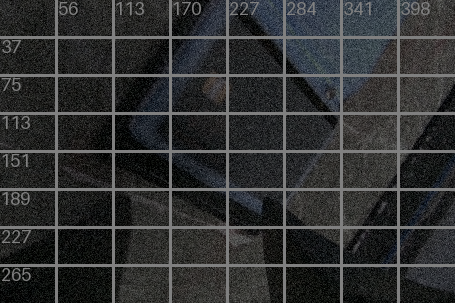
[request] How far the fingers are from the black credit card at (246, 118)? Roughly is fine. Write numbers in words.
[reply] forty-two millimetres
